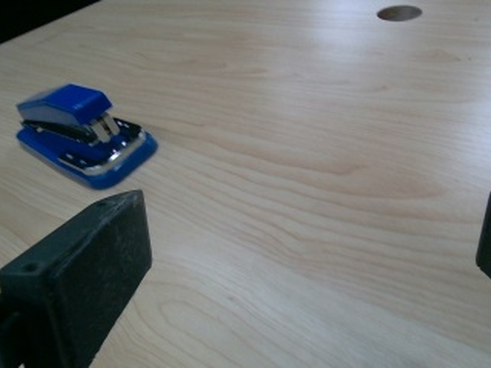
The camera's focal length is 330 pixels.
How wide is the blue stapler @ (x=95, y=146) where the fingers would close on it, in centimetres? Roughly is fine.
9 centimetres
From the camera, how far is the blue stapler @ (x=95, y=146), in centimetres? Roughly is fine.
24 centimetres
